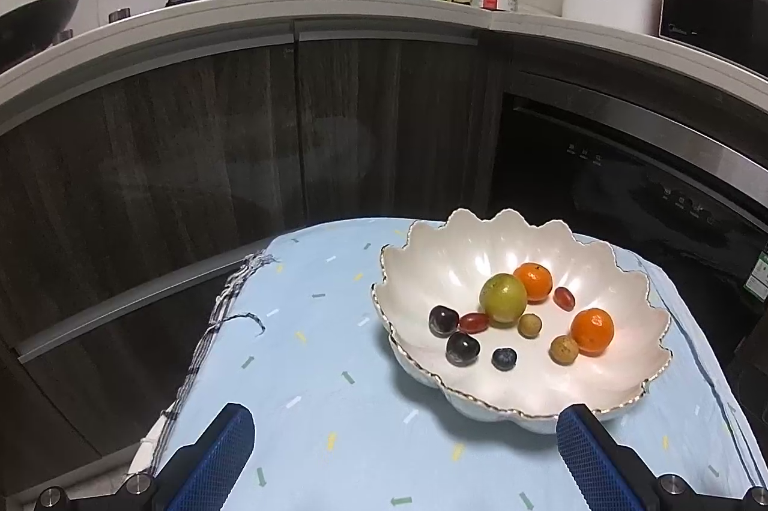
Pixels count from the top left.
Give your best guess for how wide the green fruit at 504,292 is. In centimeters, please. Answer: 4.7
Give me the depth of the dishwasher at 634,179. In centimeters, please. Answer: 47.9
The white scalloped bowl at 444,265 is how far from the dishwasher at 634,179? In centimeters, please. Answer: 36.7
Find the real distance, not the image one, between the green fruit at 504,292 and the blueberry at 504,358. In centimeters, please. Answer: 6.4
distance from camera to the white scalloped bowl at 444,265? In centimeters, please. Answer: 40.3
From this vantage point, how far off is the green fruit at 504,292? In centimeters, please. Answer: 33.9
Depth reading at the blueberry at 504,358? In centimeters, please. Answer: 31.5
